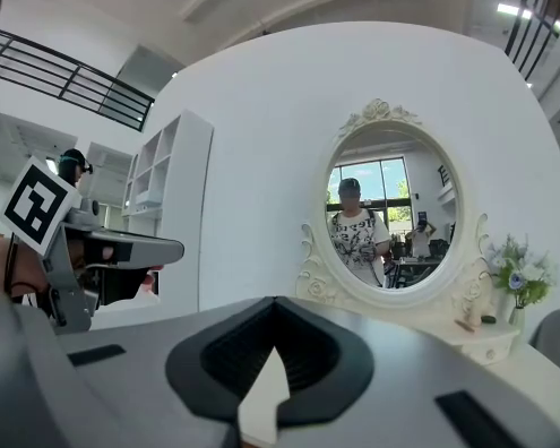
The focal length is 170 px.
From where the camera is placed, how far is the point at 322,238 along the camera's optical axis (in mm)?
571

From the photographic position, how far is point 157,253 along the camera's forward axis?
0.14 meters

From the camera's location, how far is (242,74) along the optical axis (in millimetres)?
963

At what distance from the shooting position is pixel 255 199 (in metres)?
0.77

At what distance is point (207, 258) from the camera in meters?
0.90

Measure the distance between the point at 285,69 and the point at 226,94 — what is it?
0.49 metres

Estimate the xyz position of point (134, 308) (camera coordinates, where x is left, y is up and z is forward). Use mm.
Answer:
(705, -429, 641)

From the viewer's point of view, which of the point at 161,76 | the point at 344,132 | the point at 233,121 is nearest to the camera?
the point at 344,132

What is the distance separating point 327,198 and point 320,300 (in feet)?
1.17

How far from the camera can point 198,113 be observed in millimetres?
1169

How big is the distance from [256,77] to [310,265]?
1162mm

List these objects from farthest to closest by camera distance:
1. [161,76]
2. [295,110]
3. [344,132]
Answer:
[161,76] → [295,110] → [344,132]

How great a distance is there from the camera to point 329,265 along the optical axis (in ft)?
1.80

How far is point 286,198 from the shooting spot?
0.68 meters

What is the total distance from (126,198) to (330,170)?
167.5cm

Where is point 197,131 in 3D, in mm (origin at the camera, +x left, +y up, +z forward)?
(522, 579, 924)

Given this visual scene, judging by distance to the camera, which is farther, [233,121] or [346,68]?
[233,121]

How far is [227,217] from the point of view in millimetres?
848

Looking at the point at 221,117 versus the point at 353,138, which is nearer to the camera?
the point at 353,138

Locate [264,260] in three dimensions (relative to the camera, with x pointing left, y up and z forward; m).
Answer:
(0.066, -0.155, 0.710)

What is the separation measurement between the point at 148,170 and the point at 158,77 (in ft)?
11.66

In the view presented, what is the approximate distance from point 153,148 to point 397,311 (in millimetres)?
1776

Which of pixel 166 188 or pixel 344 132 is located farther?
pixel 166 188
